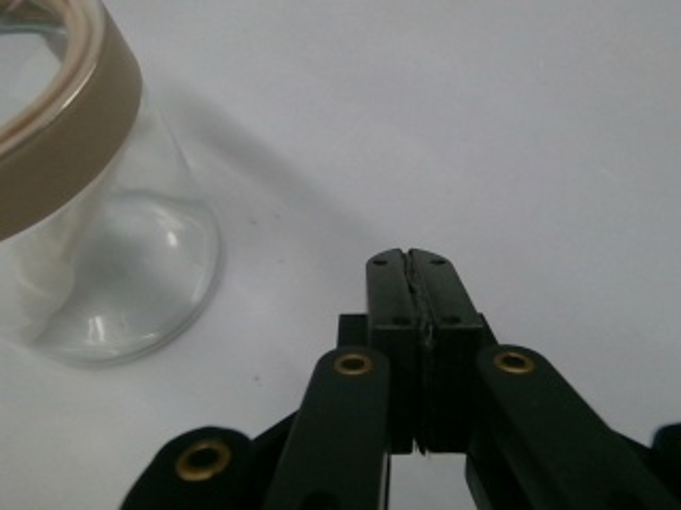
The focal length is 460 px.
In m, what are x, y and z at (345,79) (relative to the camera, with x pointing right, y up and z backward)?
(0.003, 0.085, -0.223)

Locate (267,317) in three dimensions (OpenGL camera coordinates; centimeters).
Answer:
(-2.6, -2.2, -16.6)

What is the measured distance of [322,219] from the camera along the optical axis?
0.608 ft

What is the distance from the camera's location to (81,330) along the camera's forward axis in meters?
0.17

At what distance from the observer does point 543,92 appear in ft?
0.70

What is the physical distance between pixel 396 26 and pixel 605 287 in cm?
16.7

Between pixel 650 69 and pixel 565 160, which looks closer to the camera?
pixel 565 160

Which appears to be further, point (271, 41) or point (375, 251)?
point (271, 41)

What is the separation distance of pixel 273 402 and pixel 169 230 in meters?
0.08

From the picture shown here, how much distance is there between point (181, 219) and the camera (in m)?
0.19

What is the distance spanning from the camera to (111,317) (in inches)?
6.66

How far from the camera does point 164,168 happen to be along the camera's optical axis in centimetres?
20.0

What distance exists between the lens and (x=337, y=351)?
0.07 meters

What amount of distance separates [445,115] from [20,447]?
20.3 cm

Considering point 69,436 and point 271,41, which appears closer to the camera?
point 69,436

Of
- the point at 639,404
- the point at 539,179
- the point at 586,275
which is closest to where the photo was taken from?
the point at 639,404

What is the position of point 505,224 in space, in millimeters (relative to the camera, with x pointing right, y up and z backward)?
(66, 12, -180)

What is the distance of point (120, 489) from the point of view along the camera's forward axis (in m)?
0.14

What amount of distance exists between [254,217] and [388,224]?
0.176 ft

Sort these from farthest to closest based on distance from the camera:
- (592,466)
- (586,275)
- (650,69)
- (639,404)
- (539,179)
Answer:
(650,69), (539,179), (586,275), (639,404), (592,466)

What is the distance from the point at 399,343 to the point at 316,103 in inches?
6.50

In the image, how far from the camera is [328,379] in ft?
0.22
